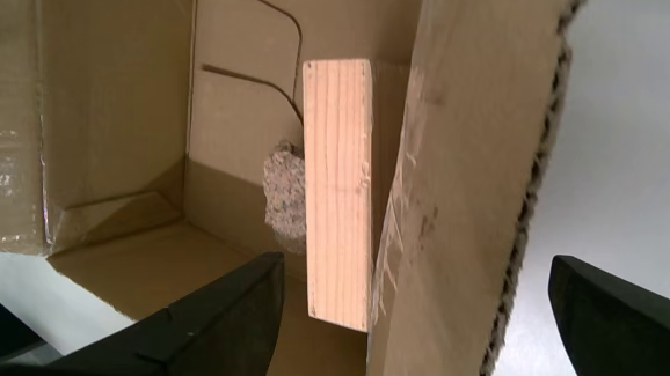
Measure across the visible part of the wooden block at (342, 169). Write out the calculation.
Actual size ≈ 12.4 cm
Endpoints: (322, 319), (357, 60)
Size in the image = √((357 − 322)² + (319 − 60)²) = 261 px
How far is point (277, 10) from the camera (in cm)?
28.3
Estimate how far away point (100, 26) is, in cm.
26.6
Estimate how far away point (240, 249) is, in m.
0.338
